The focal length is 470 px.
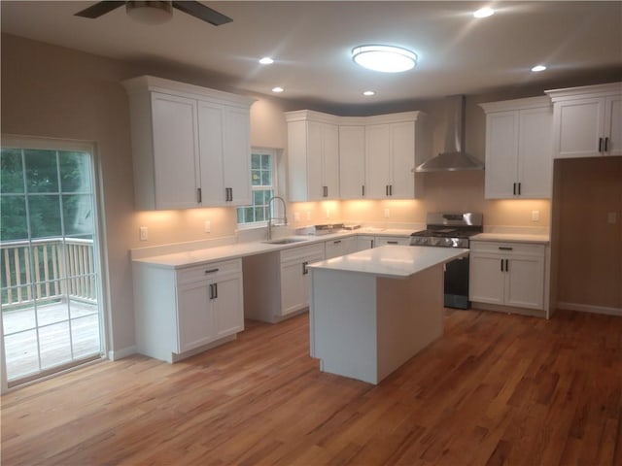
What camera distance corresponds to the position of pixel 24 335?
364 cm

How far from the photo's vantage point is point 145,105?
13.3ft

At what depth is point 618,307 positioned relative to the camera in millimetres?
5285

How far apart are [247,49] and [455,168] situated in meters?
3.06

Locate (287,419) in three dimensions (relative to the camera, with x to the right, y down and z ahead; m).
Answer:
(-0.16, 1.22, 3.04)

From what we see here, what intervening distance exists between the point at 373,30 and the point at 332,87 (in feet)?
6.59

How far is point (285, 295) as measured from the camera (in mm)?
5117

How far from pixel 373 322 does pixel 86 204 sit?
261cm

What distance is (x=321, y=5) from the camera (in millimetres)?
2885

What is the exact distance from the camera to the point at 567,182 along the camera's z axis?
17.8 ft

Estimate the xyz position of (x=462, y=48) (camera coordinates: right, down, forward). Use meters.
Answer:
(1.24, -1.52, 3.81)

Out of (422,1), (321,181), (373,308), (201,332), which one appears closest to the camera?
(422,1)

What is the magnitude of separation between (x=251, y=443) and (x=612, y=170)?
15.8ft

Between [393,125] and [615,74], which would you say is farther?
[393,125]

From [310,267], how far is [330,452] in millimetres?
1433

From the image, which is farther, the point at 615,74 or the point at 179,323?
the point at 615,74

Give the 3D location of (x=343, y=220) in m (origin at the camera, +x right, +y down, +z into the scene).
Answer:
(0.49, -0.18, 7.06)

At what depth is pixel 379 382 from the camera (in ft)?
11.6

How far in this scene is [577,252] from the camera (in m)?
5.46

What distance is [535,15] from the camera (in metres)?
3.10

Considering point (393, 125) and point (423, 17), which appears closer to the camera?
point (423, 17)

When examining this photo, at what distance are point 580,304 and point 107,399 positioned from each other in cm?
512

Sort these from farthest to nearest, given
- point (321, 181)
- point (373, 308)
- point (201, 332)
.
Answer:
point (321, 181) → point (201, 332) → point (373, 308)
